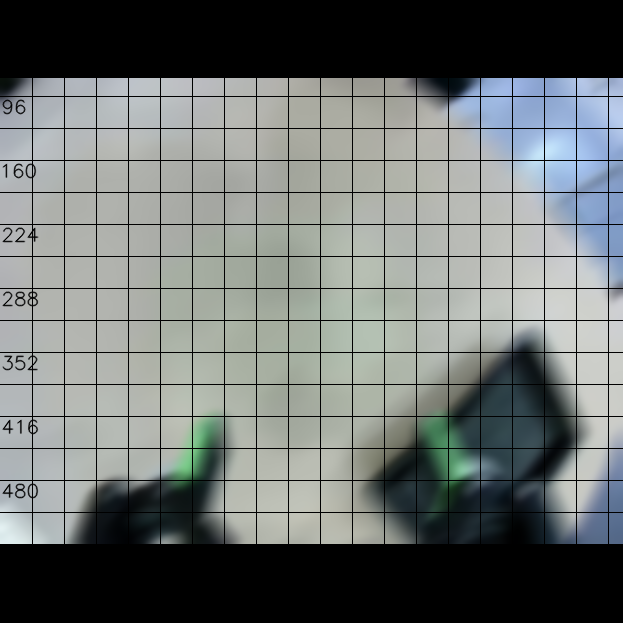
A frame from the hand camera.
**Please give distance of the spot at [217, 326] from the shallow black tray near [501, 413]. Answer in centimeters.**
24.4 centimeters

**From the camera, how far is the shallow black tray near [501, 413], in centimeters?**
26.4 centimeters

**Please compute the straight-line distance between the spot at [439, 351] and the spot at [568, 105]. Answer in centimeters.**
285.9 centimeters

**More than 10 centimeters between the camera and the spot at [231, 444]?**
Yes

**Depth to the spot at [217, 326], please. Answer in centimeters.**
24.7 centimeters

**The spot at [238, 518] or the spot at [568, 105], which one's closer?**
The spot at [238, 518]

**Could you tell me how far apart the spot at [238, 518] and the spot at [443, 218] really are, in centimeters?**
30.3 centimeters

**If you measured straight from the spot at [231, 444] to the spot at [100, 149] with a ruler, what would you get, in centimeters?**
27.8 centimeters

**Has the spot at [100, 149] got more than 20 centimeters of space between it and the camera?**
Yes

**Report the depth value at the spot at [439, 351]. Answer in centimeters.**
27.3 centimeters

